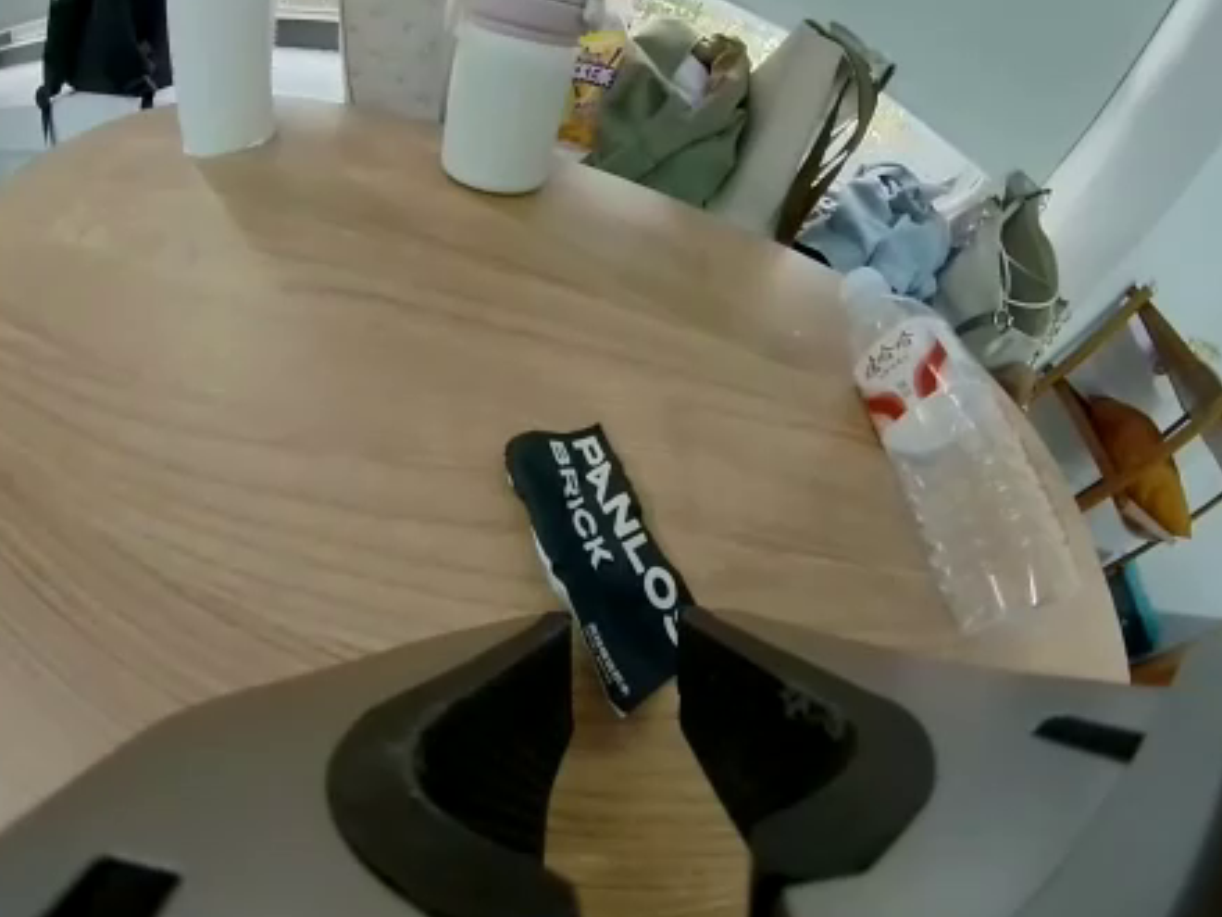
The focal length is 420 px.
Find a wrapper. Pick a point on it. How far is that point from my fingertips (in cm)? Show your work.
Where the fingertips would meet: at (647, 607), depth ≈ 11.0 cm
Wrapper: at (601, 557), depth ≈ 12.3 cm
Forward = object depth - fingertip depth = 12.3 - 11.0 = 1.3 cm
Right of the fingertips ≈ -1.3 cm
Down from the fingertips ≈ -1.0 cm
Total distance = sqrt(forward^2 + right^2 + down^2) = sqrt(1.3^2 + (-1.3)^2 + (-1.0)^2) = 2.1 cm
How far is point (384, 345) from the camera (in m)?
0.146
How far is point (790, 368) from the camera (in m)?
0.227
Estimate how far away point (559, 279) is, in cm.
20.3
